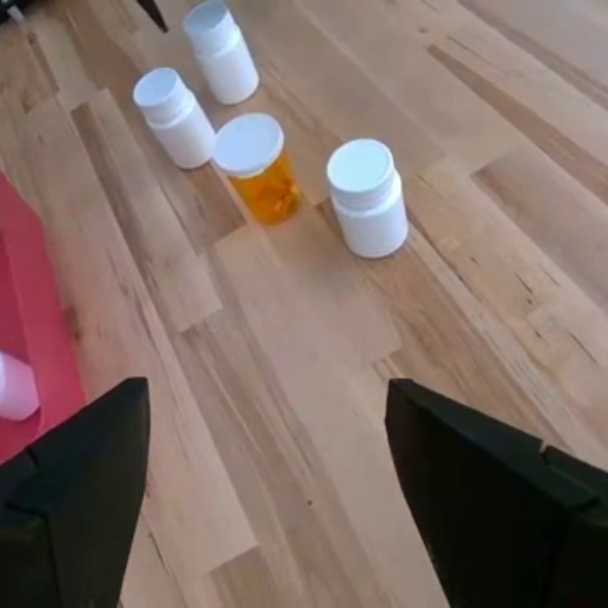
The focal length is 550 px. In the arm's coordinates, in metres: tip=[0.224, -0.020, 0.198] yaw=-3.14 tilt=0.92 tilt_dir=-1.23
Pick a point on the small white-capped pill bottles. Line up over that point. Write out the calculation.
Small white-capped pill bottles: pixel (369, 196)
Where the gripper would land: (408, 518)
Offset right in the picture ~ 0.009 m (measured parallel to the ground, though from here the point appears left of the landing spot)
Offset up in the picture ~ 0.154 m
Picture right, in the arm's axes = (cos(yaw), sin(yaw)) = (cos(-3.14), sin(-3.14)) = (-1.000, -0.002)
Picture up, in the arm's axes = (-sin(yaw), cos(yaw)) = (0.002, -1.000)
Move = offset right * picture right + offset up * picture up = 0.009 * (-1.000, -0.002) + 0.154 * (0.002, -1.000) = (-0.009, -0.154) m
Goal = tip + move = (0.224, -0.020) + (-0.009, -0.154) = (0.215, -0.174) m
Length of the move = sqrt((-0.009)**2 + (-0.154)**2) = 0.154 m
Already lined up (within 0.02 m)? 0.154 >= 0.02, so no
